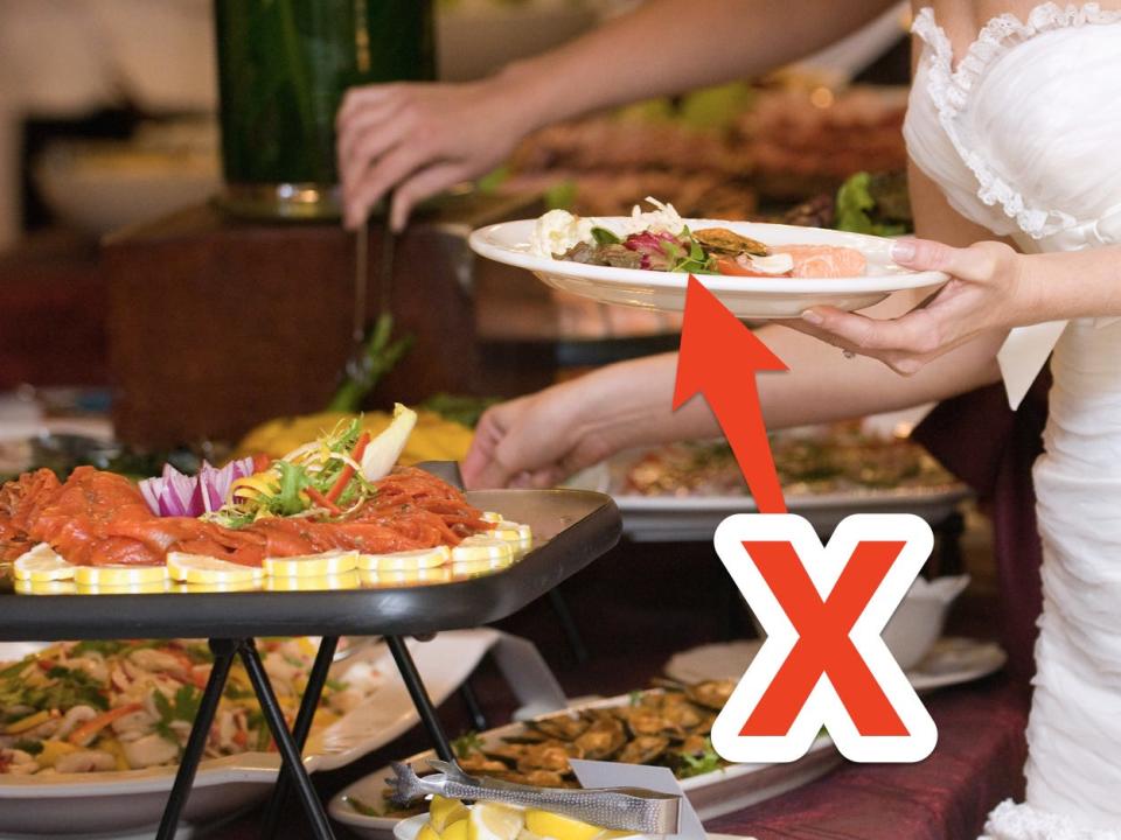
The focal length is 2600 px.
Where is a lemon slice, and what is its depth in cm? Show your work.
Location: (209, 569)
Opposite edges: (167, 565), (263, 576)
Apparent size = √((263 - 167)² + (576 - 565)²) = 97 px
True size ≈ 5.5 cm
Depth = focal length × true size / apparent size = 2600 × 5.5 / 97 = 147.4 cm
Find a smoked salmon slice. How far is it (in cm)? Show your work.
Location: (823, 260)
Opposite edges: (771, 252), (867, 265)
Apparent size = √((867 - 771)² + (265 - 252)²) = 97 px
True size ≈ 5.7 cm
Depth = focal length × true size / apparent size = 2600 × 5.7 / 97 = 152.8 cm
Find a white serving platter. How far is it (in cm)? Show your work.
Location: (722, 287)
Opposite edges: (473, 249), (942, 280)
Apparent size = √((942 - 473)² + (280 - 249)²) = 470 px
True size ≈ 27.3 cm
Depth = focal length × true size / apparent size = 2600 × 27.3 / 470 = 151.0 cm
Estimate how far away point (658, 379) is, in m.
2.012
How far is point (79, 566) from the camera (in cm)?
149.2
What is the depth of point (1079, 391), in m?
1.809
